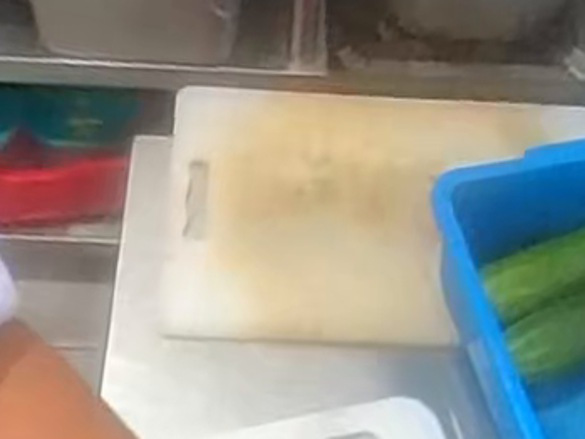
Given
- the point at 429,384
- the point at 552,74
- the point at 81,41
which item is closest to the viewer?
the point at 429,384

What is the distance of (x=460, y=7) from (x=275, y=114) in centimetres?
73.9

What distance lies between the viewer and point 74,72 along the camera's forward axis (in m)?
1.358

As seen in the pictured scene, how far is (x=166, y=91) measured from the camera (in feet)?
4.542

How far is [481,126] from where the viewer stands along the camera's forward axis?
34.11 inches

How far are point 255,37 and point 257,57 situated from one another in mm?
38

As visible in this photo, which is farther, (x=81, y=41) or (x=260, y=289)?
(x=81, y=41)

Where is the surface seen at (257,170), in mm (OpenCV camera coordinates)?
(-26, -37, 807)

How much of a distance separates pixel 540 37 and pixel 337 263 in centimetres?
85.0

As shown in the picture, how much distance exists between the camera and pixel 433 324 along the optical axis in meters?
0.758

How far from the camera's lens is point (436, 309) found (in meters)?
0.765

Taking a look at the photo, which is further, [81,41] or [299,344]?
[81,41]

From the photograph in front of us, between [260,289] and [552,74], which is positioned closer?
[260,289]

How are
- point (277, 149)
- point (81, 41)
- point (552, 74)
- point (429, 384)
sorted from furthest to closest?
point (552, 74) > point (81, 41) > point (277, 149) > point (429, 384)

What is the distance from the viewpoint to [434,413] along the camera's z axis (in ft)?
2.355

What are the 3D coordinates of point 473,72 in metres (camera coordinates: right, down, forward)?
(0.247, -0.200, 1.481)

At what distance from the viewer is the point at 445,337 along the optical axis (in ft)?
2.479

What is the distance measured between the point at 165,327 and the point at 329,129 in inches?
8.19

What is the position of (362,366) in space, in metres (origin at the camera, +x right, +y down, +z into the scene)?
(0.047, 0.097, 0.739)

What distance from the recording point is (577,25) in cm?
148.6

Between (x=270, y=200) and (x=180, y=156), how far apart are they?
78 mm

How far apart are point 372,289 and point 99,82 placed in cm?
71.3

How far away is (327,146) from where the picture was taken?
83.1 cm
